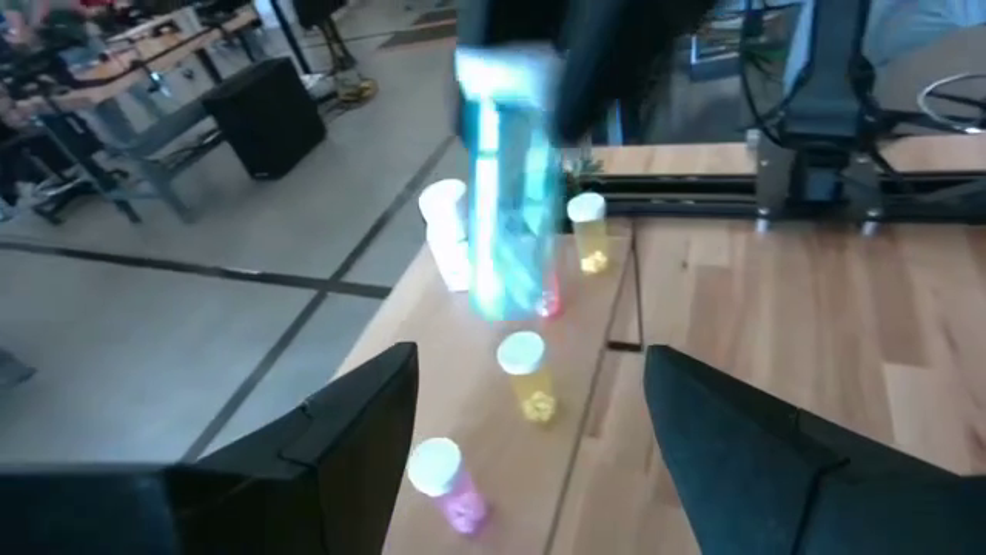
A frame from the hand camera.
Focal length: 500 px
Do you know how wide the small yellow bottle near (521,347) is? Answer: approx. 2.2 centimeters
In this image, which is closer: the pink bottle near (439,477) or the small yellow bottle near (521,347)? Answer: the pink bottle
